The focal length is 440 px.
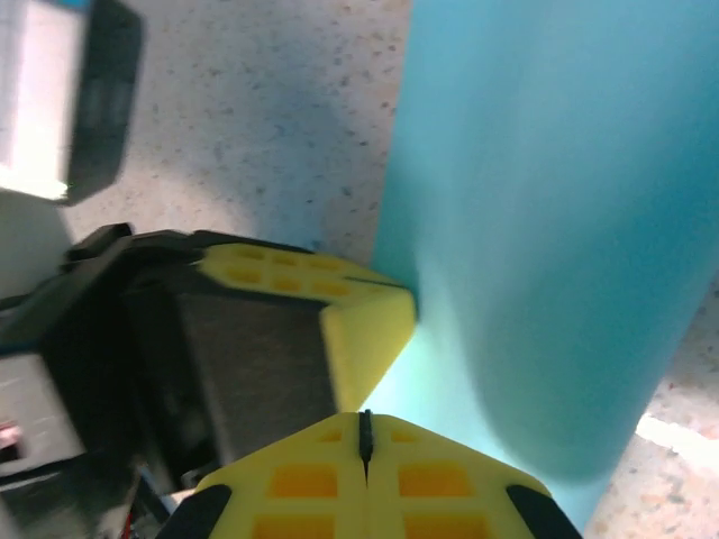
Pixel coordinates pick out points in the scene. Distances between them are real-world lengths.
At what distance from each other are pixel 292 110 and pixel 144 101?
0.418 ft

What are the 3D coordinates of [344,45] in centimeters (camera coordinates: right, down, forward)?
(-0.5, -7.2, 13.8)

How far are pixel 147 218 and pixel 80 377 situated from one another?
0.207 meters

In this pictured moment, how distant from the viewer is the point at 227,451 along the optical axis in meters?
0.114

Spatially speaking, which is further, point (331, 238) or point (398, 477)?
point (331, 238)

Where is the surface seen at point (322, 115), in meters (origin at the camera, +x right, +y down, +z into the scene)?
(-0.013, -0.055, 0.151)

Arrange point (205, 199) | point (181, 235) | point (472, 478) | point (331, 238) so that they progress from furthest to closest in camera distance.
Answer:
1. point (205, 199)
2. point (331, 238)
3. point (181, 235)
4. point (472, 478)

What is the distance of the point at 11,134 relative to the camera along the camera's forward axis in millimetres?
81

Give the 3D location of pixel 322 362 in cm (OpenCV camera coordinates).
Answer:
(-1.0, 2.2, 11.0)

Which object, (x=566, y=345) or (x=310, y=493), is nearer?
(x=310, y=493)

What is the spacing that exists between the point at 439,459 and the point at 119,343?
80mm

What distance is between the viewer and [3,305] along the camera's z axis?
96 mm

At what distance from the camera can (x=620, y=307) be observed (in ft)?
0.330

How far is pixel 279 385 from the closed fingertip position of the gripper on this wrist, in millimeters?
29

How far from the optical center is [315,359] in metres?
0.110

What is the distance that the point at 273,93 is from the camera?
166mm

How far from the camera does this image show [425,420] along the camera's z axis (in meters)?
0.149

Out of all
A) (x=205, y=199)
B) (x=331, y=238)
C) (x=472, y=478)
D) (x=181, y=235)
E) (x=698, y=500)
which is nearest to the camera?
(x=472, y=478)

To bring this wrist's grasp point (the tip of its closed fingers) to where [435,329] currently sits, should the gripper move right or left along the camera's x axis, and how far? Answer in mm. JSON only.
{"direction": "right", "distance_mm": 22}

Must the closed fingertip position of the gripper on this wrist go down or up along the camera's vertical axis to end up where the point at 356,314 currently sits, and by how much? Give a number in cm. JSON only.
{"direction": "up", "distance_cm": 2.4}

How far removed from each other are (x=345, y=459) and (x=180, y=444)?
6.9 centimetres

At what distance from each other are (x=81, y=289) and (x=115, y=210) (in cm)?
24.3

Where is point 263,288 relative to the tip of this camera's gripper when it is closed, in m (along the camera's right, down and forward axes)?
(-0.026, -0.031, 0.017)

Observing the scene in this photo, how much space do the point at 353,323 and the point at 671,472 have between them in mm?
82

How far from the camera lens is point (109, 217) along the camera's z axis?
12.42 inches

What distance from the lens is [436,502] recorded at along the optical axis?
2.28 inches
